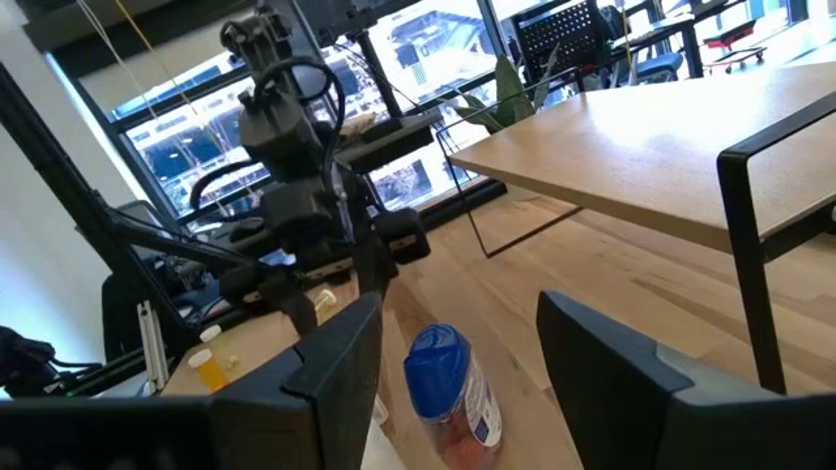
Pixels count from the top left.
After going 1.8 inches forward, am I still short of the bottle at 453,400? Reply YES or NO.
YES
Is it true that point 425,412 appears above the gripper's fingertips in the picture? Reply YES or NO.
NO
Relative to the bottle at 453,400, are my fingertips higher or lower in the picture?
higher
